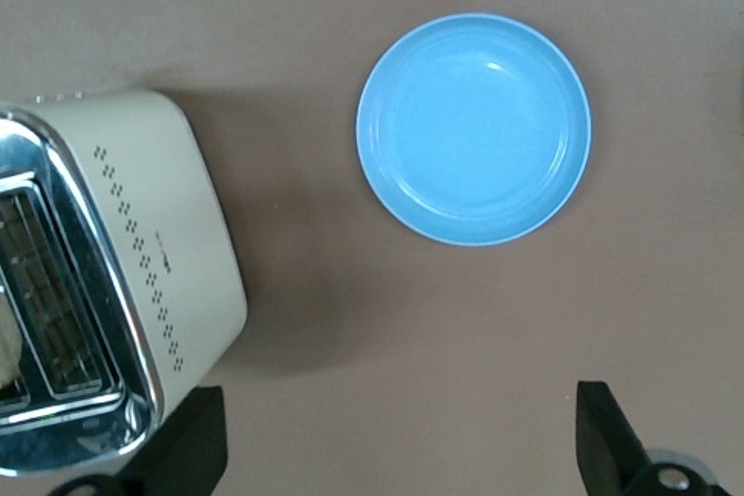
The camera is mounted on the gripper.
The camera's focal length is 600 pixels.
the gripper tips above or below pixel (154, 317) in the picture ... below
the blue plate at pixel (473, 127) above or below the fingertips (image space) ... above
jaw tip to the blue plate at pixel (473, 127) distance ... 15 inches
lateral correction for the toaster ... left
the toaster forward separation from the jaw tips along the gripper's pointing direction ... 9 inches
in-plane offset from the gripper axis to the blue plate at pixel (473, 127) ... 1 inch right, 3 inches up
